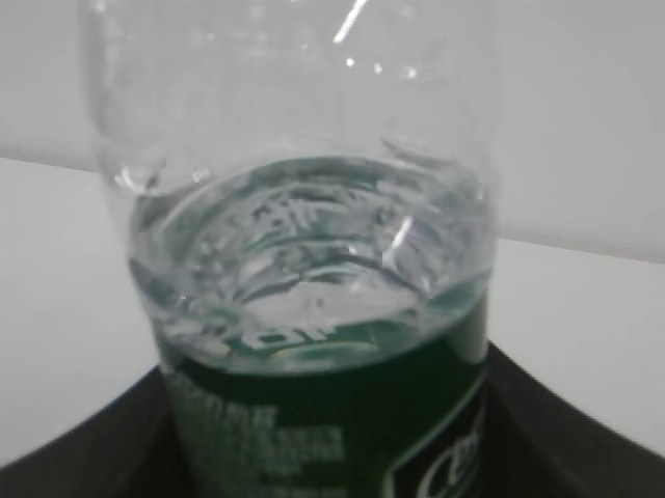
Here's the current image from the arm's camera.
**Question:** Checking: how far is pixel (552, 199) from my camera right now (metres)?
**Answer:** 0.432 metres or so.

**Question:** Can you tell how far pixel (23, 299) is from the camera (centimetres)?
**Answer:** About 39.0 centimetres from the camera.

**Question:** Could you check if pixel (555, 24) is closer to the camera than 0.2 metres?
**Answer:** no

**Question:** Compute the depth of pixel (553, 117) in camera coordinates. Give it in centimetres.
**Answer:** I'd say 38.3 centimetres.

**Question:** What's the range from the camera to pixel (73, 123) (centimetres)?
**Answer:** The depth is 57.8 centimetres.

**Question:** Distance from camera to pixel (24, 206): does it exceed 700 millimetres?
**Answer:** no

